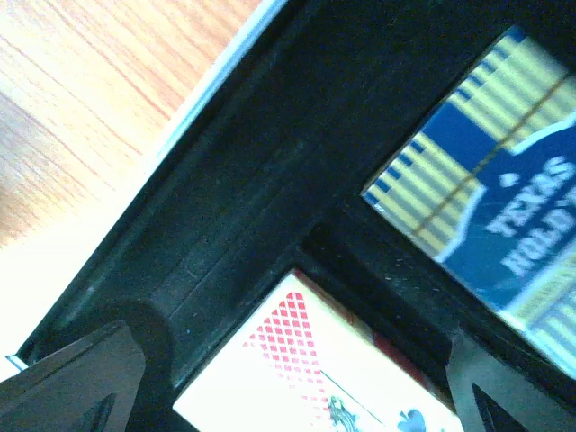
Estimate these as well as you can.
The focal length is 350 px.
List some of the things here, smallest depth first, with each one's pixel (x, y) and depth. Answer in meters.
1. white playing card deck: [301, 362], 0.113 m
2. black plastic tray: [267, 182], 0.130 m

